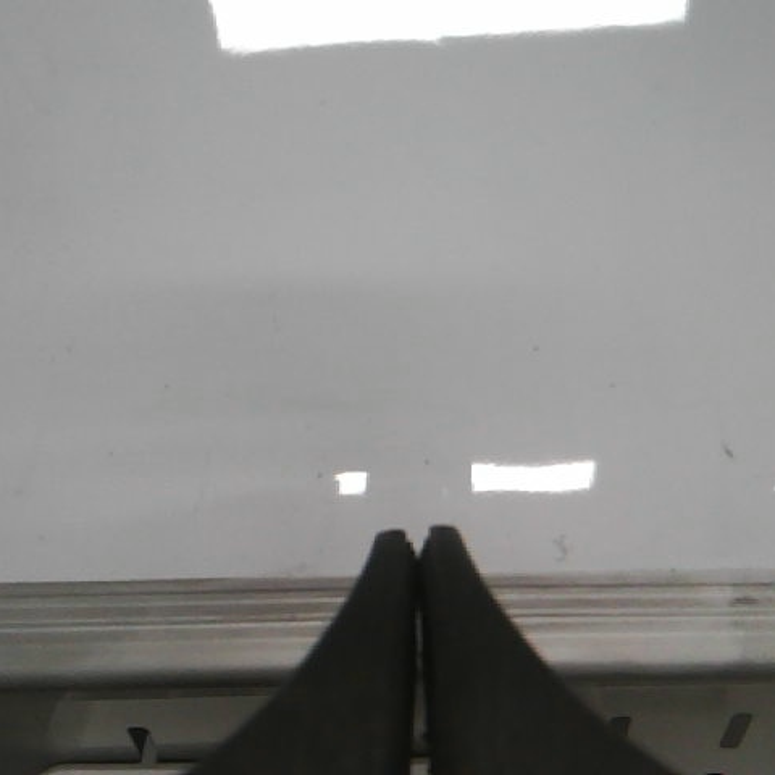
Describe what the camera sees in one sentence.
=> Two dark gripper fingers point toward a glossy light grey surface with bright white reflections, with a metallic-looking rail along its near edge.
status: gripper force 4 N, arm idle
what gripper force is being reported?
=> 4 N
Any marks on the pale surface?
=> Small dark specks and smudges
How much lateral travel brings the tool tip in line with the point located at (701, 614)? Round it. Answer in a sentence.
=> Seen from the wrist camera, the point located at (701, 614) is offset from the fingertips by 6cm right.
How much reach is still needed along the approach axis to get level with the point located at (701, 614)? Round it. Answer in a sentence.
=> Counting only the direction the gripper points, the point located at (701, 614) is ahead of the jaw tips by 3cm.
